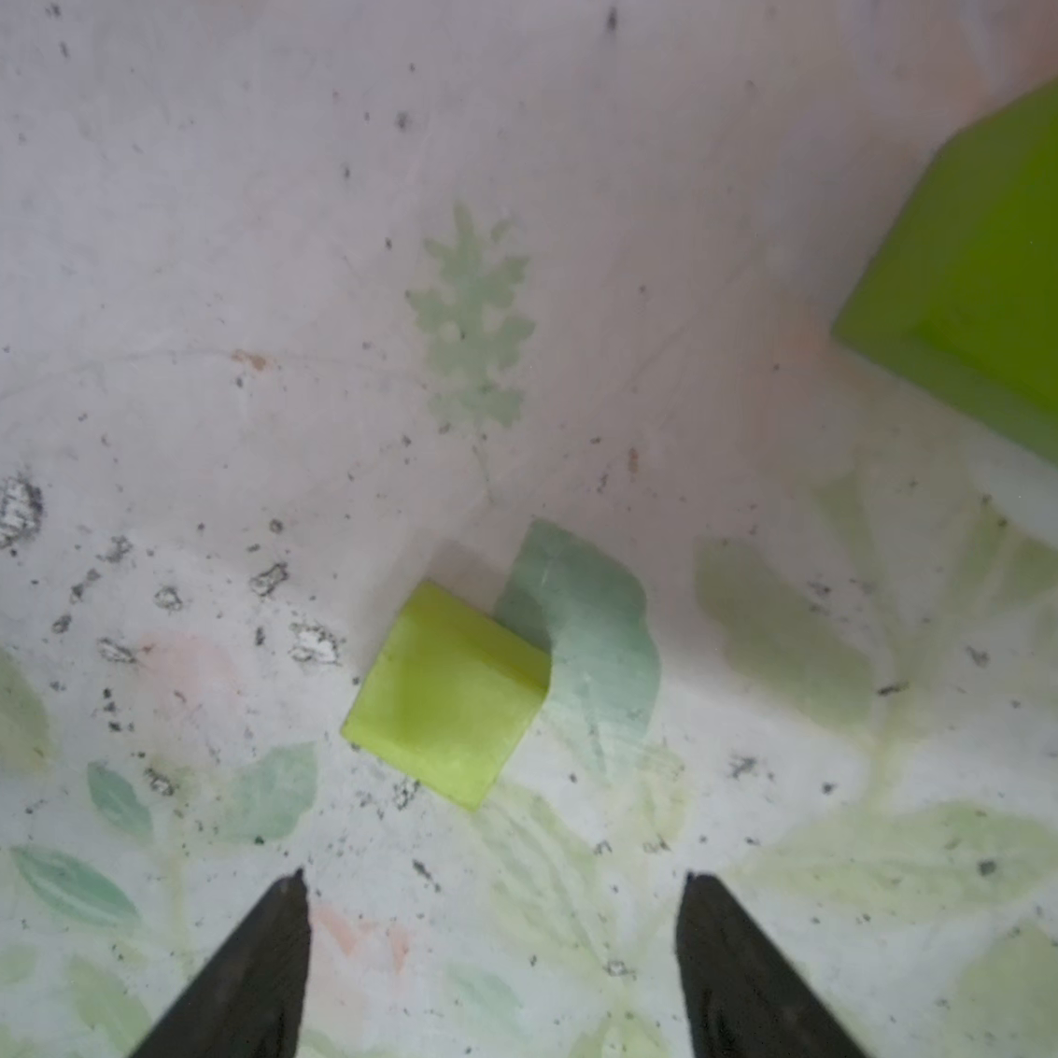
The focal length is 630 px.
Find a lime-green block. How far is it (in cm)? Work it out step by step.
Pixel: (452, 694)
Endpoints: (403, 771), (492, 621)
Span in the image = sqrt((492 - 403)^2 + (771 - 621)^2) = 174 px
Physical span ≈ 3.2 cm
Depth = focal length * physical span / span in the image = 630 * 3.2 / 174 = 11.6 cm
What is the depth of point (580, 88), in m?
0.098
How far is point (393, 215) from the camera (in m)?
0.108
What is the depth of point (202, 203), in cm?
11.2
